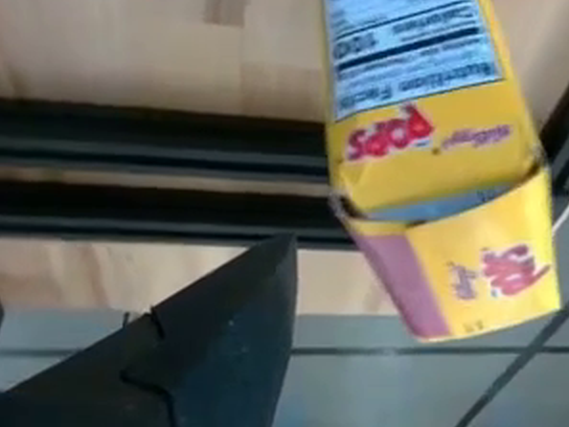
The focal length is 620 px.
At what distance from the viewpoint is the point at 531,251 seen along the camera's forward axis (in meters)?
0.13

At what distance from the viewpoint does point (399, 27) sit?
5.39 inches

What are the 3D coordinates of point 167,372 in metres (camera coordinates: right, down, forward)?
(-0.011, 0.015, 0.066)

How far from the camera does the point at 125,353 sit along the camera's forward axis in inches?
2.76

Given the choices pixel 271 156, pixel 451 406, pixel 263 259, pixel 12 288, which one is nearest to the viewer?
pixel 263 259

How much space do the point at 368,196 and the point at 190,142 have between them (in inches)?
6.22

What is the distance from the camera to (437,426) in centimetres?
291.3

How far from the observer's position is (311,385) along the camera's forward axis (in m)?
2.51

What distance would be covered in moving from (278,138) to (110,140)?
6.7 cm

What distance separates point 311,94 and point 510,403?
9.142 ft

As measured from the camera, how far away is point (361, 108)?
128 mm

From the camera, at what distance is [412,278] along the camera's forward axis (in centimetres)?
13.2

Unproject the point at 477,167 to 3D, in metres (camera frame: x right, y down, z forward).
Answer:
(0.037, -0.009, 0.116)

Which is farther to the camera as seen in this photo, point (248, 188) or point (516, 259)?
point (248, 188)

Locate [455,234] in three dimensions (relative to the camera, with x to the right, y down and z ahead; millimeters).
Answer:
(34, 4, 120)

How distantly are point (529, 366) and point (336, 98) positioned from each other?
8.468 ft

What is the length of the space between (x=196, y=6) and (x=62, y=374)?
18.2 cm

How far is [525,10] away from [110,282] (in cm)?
27.8

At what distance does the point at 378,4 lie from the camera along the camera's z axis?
144mm

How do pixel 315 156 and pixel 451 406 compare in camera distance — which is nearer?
pixel 315 156

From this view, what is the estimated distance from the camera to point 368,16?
143 mm

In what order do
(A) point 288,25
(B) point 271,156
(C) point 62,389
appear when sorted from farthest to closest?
(B) point 271,156, (A) point 288,25, (C) point 62,389

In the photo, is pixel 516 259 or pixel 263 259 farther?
pixel 516 259
